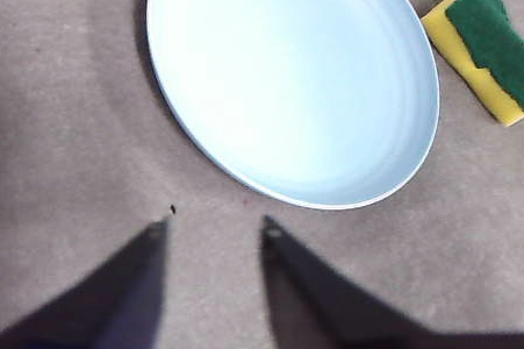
- From the wrist camera view, is the plate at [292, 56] on the gripper's left side? Answer yes or no.
= no
- Would you need to slide right to line up with the sponge? Answer yes or no.
= yes
